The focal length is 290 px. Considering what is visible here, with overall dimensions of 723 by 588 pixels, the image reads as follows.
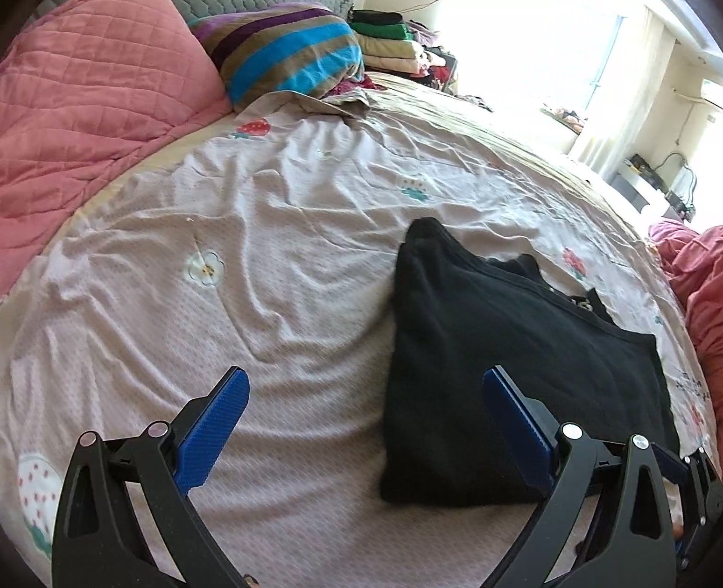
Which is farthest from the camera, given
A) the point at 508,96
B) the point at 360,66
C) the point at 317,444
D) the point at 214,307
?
the point at 508,96

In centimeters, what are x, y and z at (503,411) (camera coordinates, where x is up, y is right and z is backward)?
(-4.2, 5.1, -8.8)

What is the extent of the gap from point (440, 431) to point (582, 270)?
0.410 m

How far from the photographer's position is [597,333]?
261 millimetres

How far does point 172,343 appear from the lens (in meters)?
0.154

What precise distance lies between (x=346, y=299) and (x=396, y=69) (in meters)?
1.721

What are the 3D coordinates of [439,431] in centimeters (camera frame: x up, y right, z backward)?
(-7.5, 4.3, -14.0)

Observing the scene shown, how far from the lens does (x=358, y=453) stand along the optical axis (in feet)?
0.458

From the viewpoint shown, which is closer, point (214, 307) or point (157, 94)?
point (214, 307)

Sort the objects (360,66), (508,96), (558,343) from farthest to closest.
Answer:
(508,96), (360,66), (558,343)

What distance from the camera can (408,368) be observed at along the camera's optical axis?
0.159m

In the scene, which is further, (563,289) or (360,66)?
(360,66)

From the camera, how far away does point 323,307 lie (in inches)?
8.16

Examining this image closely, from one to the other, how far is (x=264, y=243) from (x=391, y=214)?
139 mm

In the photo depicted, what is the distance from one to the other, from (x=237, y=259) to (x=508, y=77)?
2.931m

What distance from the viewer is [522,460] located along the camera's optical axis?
0.226 ft

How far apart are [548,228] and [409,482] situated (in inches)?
18.54

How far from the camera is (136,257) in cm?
18.4

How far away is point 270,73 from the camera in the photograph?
1.360 feet

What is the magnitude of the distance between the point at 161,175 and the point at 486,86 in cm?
278.8

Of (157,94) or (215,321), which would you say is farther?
(157,94)

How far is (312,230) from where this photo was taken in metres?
0.256

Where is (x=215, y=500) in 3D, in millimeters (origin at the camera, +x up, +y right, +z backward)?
(-102, -72, -101)
